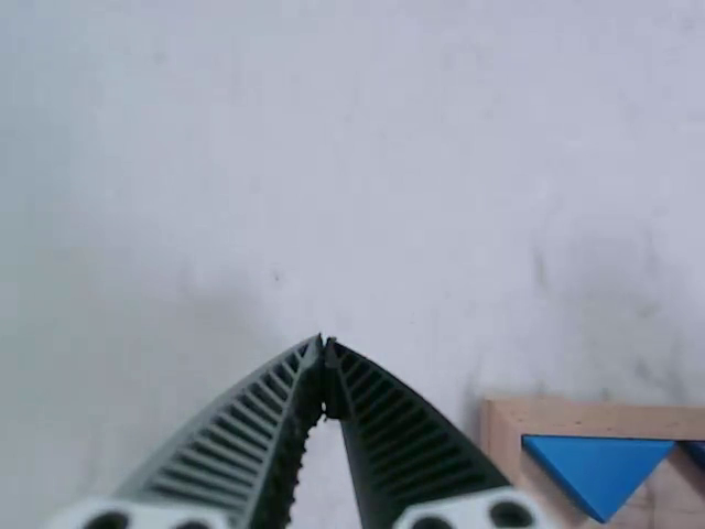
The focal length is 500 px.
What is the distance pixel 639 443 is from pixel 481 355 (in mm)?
53

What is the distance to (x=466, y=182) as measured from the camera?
17.1 cm

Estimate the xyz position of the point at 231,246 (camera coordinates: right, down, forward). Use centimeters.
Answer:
(-4.0, -0.6, 16.4)

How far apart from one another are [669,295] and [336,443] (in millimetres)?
121

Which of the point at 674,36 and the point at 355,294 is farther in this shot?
the point at 674,36

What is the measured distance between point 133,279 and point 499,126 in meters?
0.134

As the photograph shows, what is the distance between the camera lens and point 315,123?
17.2cm

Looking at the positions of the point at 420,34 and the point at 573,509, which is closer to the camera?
the point at 573,509

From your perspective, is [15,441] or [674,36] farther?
[674,36]

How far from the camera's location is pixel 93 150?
0.167 m

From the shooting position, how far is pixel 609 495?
14.8 cm

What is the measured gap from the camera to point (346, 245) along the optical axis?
0.544ft

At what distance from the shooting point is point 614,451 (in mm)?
151

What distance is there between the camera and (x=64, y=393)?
15.5cm

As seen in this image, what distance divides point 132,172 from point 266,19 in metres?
0.071

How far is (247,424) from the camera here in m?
0.096

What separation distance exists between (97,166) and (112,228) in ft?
0.072

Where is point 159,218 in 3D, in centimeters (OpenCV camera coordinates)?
(-6.4, -1.5, 16.5)

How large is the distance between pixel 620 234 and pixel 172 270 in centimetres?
15.1

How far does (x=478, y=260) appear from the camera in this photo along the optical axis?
167 mm

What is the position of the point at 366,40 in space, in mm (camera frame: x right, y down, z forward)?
(5, -80, 178)
